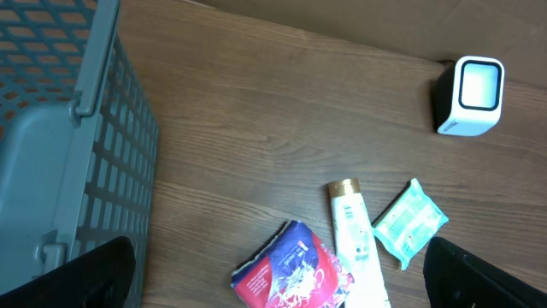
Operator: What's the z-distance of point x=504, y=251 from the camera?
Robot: 466mm.
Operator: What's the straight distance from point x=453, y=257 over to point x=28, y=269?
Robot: 522mm.
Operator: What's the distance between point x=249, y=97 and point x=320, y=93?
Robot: 139mm.
